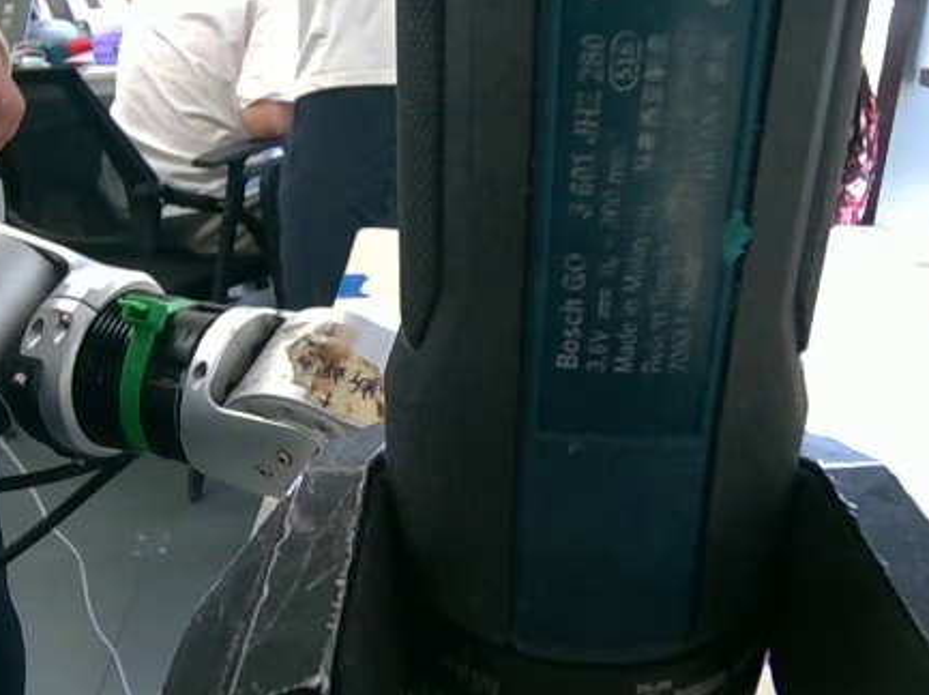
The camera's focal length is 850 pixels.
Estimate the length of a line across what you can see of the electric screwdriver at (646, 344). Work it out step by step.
Actual size ≈ 3.2 cm
Opposite edges: (401, 340), (802, 348)
Size in the image = √((802 − 401)² + (348 − 340)²) = 401 px
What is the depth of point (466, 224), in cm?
6.1
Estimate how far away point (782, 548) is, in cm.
7.6
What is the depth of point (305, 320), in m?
0.273
